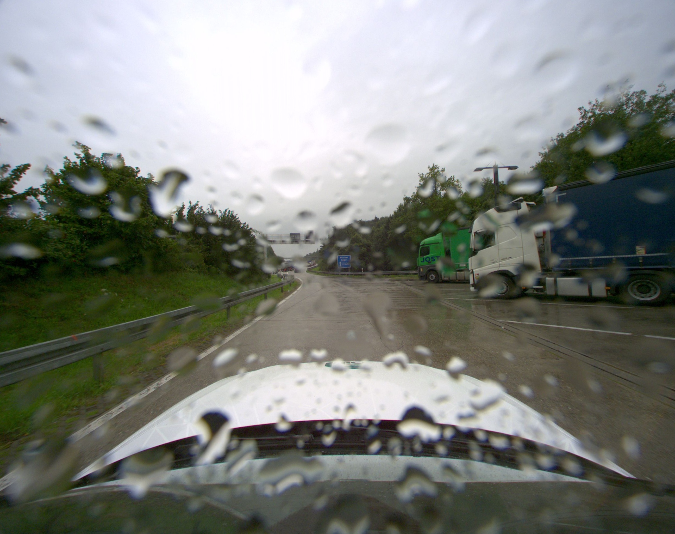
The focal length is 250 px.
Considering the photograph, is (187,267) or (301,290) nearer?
(187,267)

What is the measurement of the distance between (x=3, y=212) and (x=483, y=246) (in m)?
14.3

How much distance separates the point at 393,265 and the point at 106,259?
165 ft

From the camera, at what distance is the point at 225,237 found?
53.4ft

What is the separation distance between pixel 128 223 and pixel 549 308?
47.5ft

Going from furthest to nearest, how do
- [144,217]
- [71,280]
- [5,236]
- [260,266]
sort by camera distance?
[260,266]
[144,217]
[71,280]
[5,236]

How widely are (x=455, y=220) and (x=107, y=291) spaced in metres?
26.3

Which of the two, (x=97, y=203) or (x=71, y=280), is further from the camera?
(x=97, y=203)

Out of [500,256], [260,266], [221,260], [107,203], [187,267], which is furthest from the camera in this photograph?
[260,266]

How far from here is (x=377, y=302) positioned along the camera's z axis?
1043 cm

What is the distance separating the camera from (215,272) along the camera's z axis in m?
16.2

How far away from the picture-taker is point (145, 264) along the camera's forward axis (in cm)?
1065

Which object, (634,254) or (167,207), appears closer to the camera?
(634,254)

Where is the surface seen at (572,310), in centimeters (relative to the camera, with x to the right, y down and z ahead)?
(664, 127, 727)

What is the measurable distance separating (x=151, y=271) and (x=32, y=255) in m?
5.42

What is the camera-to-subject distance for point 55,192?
8139 mm

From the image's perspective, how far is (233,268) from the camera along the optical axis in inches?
705

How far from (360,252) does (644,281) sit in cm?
4387

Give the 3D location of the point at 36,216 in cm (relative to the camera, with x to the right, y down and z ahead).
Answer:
(-871, -137, 721)

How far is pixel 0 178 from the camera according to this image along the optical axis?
17.1ft

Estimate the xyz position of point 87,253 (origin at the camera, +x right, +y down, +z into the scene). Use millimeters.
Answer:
(-8205, -382, 8140)

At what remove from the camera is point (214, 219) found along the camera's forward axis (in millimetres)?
17609

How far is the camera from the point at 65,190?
825cm
